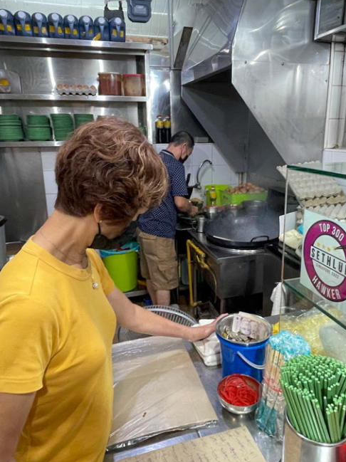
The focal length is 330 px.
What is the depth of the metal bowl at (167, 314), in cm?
142.6
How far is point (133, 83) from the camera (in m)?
3.160
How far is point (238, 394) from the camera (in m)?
0.877
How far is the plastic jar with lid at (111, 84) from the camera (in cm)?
311.5
